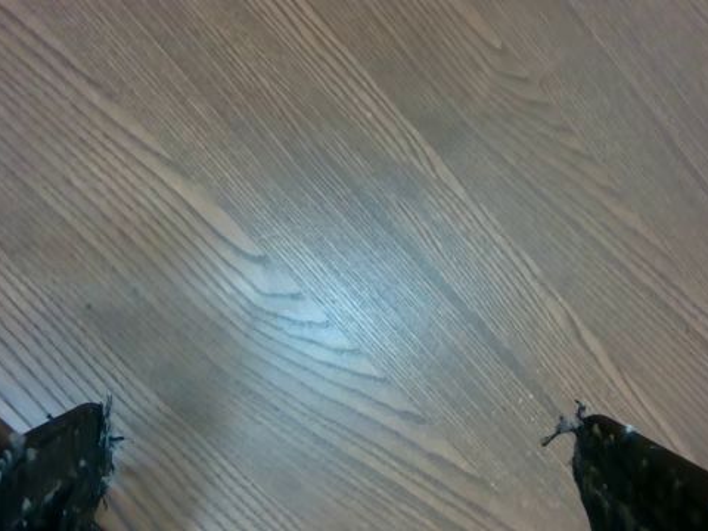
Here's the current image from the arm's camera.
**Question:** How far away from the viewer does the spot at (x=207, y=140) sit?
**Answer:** 34.8cm

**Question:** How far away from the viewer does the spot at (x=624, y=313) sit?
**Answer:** 44.7cm

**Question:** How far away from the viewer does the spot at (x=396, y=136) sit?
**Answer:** 39.1cm

